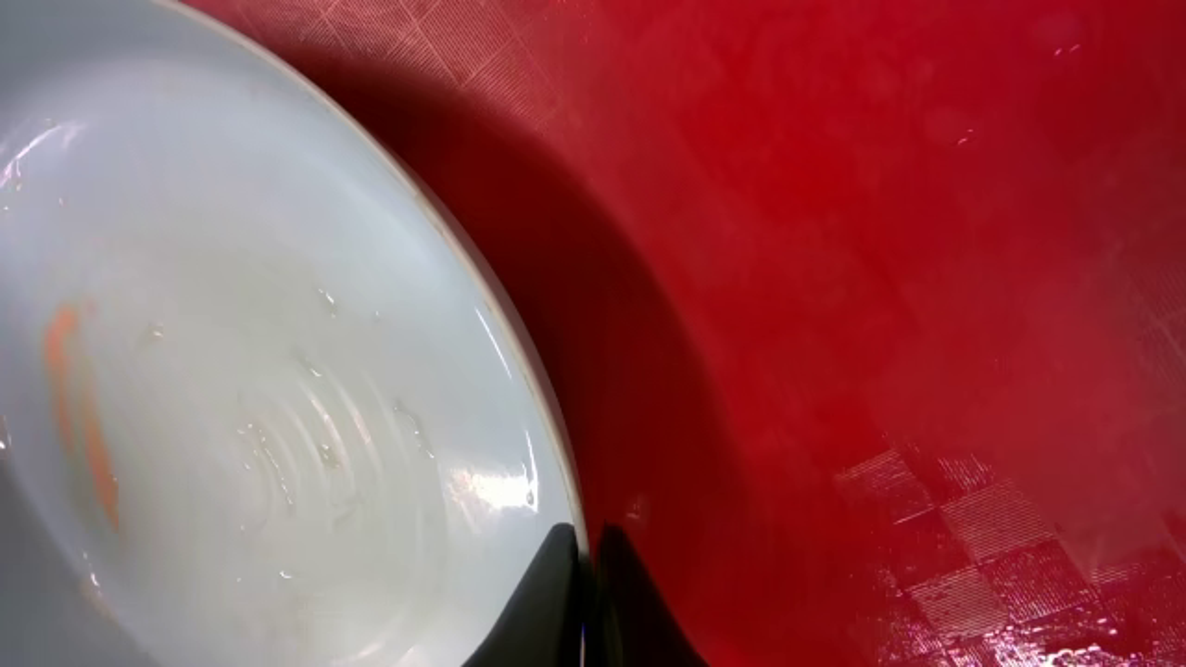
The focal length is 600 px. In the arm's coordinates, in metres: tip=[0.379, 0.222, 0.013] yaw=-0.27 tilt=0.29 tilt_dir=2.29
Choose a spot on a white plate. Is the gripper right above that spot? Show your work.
White plate: at (286, 464)
Going straight down, the gripper lands at: (611, 492)
Gap right in the image ~ -0.068 m
Gap up in the image ~ -0.001 m
Image right, in the arm's axes = (cos(yaw), sin(yaw)) = (cos(-0.27), sin(-0.27)) = (0.964, -0.267)
Image up, in the arm's axes = (-sin(yaw), cos(yaw)) = (0.267, 0.964)
Move = gap right * image right + gap up * image up = -0.068 * (0.964, -0.267) + (-0.001) * (0.267, 0.964) = (-0.066, 0.017) m
New position = tip + move = (0.379, 0.222) + (-0.066, 0.017) = (0.313, 0.239) m
Distance to move = sqrt((-0.066)**2 + 0.017**2) = 0.068 m
Lined up (within 0.02 m)? 0.068 >= 0.02, so no
